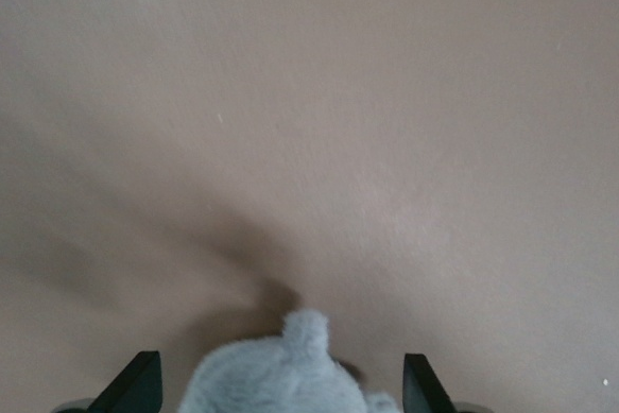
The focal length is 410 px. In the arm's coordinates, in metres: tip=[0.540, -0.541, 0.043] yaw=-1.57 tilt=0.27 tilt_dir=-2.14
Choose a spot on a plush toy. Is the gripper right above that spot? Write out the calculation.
Plush toy: pixel (284, 408)
Going straight down, the gripper lands at: (279, 367)
Gap right in the picture ~ -0.001 m
Gap up in the picture ~ -0.012 m
Picture right, in the arm's axes = (cos(yaw), sin(yaw)) = (cos(-1.57), sin(-1.57)) = (0.001, -1.000)
Picture up, in the arm's axes = (-sin(yaw), cos(yaw)) = (1.000, 0.001)
Move = gap right * picture right + gap up * picture up = -0.001 * (0.001, -1.000) + (-0.012) * (1.000, 0.001) = (-0.012, 0.001) m
Goal = tip + move = (0.540, -0.541) + (-0.012, 0.001) = (0.528, -0.540) m
Distance to move = sqrt((-0.012)**2 + 0.001**2) = 0.012 m
Lined up (within 0.02 m)? 0.012 < 0.02, so yes
